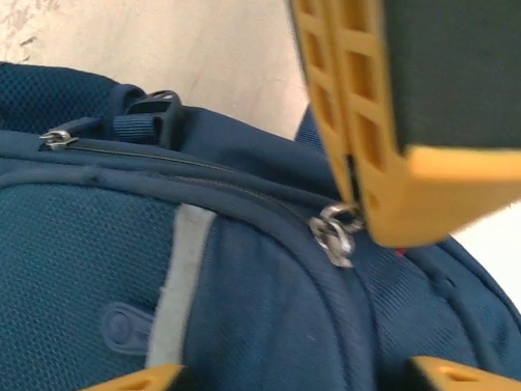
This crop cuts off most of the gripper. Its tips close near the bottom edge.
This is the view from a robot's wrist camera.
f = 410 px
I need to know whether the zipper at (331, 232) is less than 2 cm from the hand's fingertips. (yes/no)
No.

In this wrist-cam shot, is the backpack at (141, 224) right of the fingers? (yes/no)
No.

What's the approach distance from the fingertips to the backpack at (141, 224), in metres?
That'd be 0.03 m.

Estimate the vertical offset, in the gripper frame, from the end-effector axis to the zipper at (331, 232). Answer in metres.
It's 0.03 m up in the gripper's frame.

